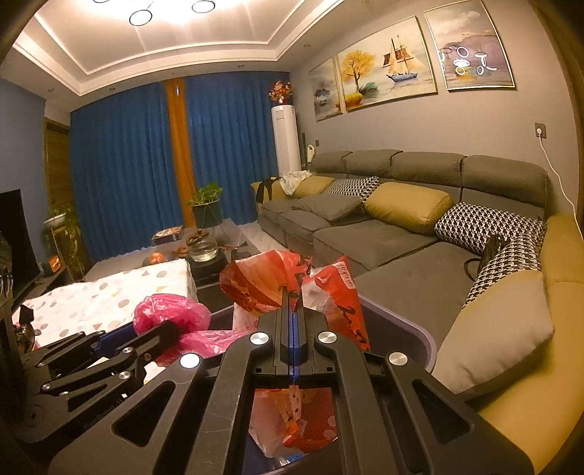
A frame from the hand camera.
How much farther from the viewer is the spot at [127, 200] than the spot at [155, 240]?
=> approx. 3.1 ft
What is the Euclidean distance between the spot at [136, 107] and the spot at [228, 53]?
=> approx. 4.8 ft
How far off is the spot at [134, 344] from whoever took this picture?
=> approx. 0.3 ft
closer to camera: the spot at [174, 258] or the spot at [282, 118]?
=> the spot at [174, 258]
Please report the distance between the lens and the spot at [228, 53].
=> approx. 7.2 ft
